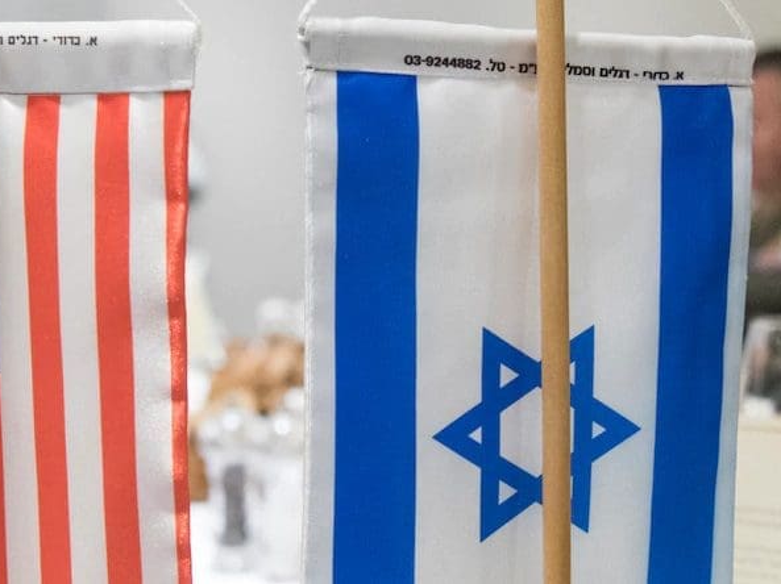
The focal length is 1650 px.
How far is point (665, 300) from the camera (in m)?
0.389
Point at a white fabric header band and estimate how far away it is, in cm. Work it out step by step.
Position in the image: (519, 53)
Endpoints: (302, 37), (752, 61)
Apparent span = √((752 − 302)² + (61 − 37)²) = 451 px
True span ≈ 10.2 cm
Distance from the camera = focal length × true span / apparent span = 1650 × 10.2 / 451 = 37.3 cm
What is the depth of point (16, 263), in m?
0.375
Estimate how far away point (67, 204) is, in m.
0.374
